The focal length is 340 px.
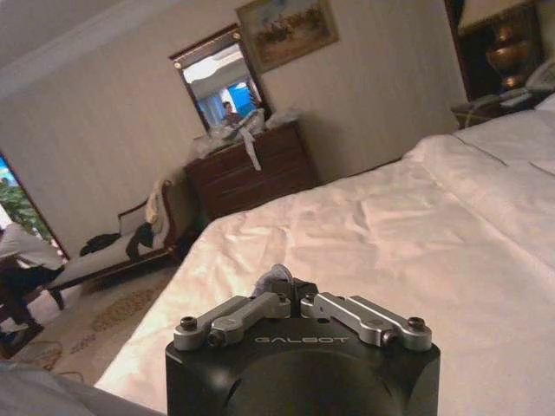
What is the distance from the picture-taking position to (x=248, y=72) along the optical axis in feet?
11.07

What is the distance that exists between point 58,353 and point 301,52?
3.40 meters

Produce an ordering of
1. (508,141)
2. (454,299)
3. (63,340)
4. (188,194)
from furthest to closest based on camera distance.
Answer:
(188,194), (63,340), (508,141), (454,299)

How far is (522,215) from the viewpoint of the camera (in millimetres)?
718

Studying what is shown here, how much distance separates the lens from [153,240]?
3304 mm

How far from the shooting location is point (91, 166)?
392.0 cm

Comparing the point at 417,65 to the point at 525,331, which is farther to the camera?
the point at 417,65

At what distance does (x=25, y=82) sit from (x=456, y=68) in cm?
448.1

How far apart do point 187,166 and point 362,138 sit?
180.0 centimetres

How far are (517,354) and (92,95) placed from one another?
13.710 ft

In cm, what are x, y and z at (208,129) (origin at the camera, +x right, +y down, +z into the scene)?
(-68.3, -85.4, 357.7)

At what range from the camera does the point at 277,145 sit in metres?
3.12

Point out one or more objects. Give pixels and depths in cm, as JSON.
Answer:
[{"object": "wooden dresser", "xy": [251, 173], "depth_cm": 323.1}]

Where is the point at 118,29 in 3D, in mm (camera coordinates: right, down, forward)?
(-1571, -1834, 3410)

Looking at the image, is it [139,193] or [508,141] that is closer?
[508,141]

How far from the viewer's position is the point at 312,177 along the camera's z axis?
3191 mm

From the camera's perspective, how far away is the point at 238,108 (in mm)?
3496

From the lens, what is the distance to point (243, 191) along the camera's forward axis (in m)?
3.30
